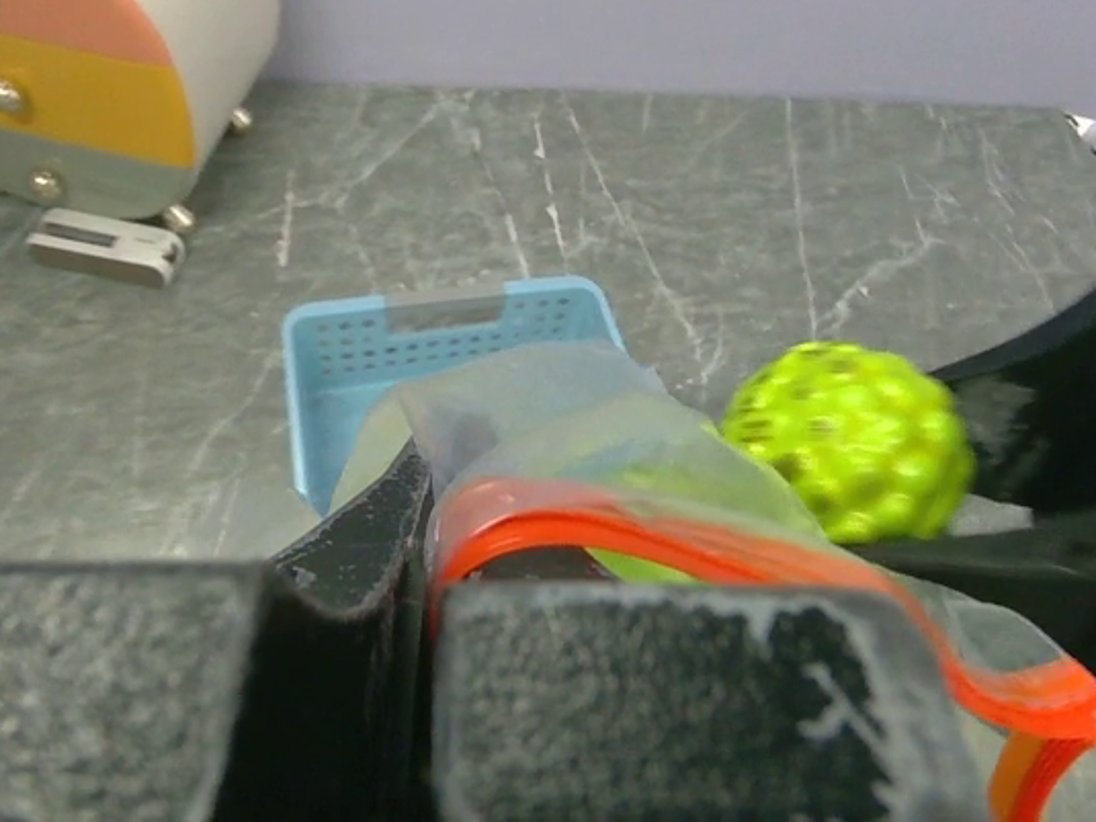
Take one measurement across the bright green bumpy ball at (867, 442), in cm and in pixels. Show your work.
Physical size ≈ 6.7 cm
Endpoints: (779, 358), (947, 520)
Size in the image = √((947 − 779)² + (520 − 358)²) = 233 px
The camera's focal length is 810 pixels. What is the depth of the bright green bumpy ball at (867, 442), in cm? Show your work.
Depth = focal length × physical size ÷ size in the image = 810 × 6.7 ÷ 233 = 23.3 cm
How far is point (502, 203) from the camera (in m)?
0.687
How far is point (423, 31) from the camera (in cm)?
72.0
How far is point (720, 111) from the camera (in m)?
0.795
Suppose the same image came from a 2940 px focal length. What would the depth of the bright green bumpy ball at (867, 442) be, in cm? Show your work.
Depth = focal length × physical size ÷ size in the image = 2940 × 6.7 ÷ 233 = 84.5 cm
